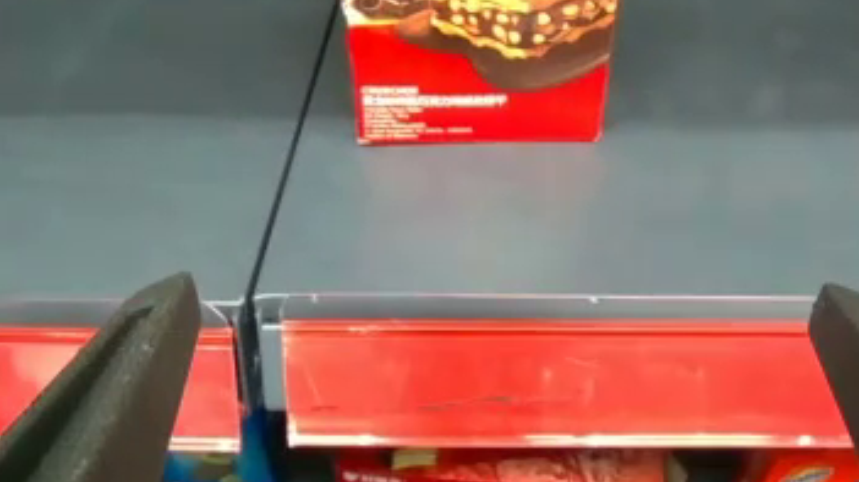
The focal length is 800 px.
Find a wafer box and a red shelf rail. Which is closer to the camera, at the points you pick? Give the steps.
Wafer box: at (483, 11), depth: about 29.7 cm
Red shelf rail: at (529, 378), depth: about 26.4 cm
Comparison: 26.4 < 29.7
Closer: red shelf rail
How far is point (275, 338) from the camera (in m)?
0.26
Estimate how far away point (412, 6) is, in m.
0.30
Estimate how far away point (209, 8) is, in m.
0.44
